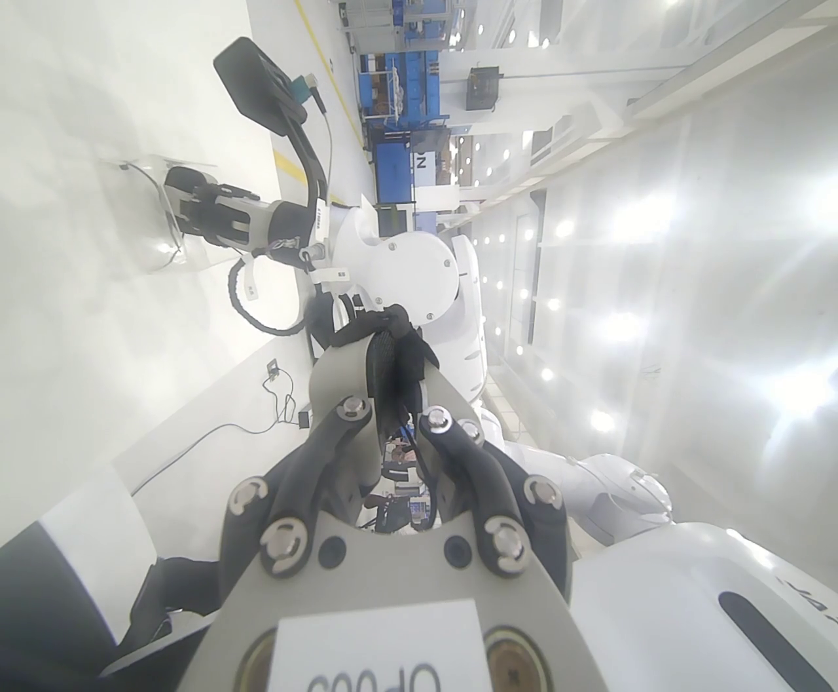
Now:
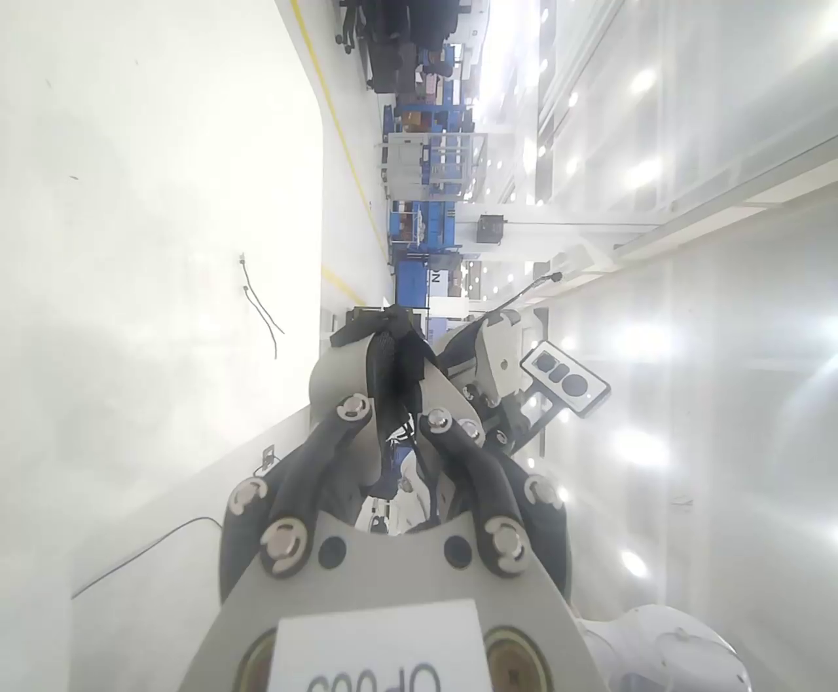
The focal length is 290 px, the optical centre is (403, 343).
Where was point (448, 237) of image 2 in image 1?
[432, 105]
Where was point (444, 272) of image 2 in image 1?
[430, 154]
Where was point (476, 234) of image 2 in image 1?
[466, 97]
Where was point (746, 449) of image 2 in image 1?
[720, 319]
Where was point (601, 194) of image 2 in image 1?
[623, 23]
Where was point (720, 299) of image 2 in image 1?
[734, 162]
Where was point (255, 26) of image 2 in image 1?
out of view
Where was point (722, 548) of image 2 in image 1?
[678, 402]
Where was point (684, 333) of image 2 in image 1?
[687, 207]
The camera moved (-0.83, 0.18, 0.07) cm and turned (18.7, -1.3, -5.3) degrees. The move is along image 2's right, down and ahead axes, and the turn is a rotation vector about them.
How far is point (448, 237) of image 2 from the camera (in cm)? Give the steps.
In image 1: (432, 105)
Lens distortion: small
Corrected for the turn = (432, 105) rotated by (-18.7, 1.3, 5.3) degrees = (447, 236)
Parallax in x = 447 - 448 = -1 px, too small to triangulate
Depth: about 544.1 cm
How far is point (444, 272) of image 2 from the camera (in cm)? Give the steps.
In image 1: (430, 154)
Lens distortion: small
Corrected for the turn = (430, 154) rotated by (-18.7, 1.3, 5.3) degrees = (444, 271)
Parallax in y = 271 - 272 = -1 px, too small to triangulate
Depth: about 608.3 cm
